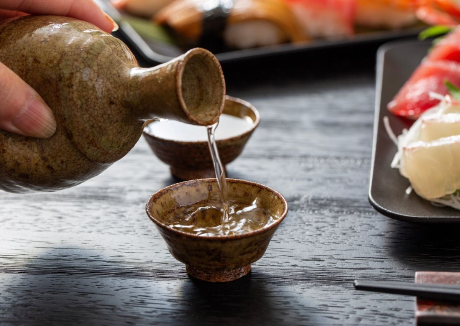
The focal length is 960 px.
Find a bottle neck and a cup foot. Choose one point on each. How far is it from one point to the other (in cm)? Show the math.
Bottle neck: at (179, 89), depth ≈ 39.4 cm
Cup foot: at (218, 273), depth ≈ 43.2 cm
Offset across the image ≈ 8.1 cm
Depth offset = 43.2 - 39.4 = 3.8 cm
Straight-line distance = √(offset across the image² + depth offset²) = √(8.1² + 3.8²) = 8.9 cm
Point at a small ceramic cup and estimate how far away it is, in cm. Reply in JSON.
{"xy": [216, 247], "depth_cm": 41.0}
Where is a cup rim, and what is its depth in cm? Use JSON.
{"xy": [220, 237], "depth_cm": 40.5}
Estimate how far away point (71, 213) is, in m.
0.511
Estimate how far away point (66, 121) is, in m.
0.416
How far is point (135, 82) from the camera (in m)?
0.412
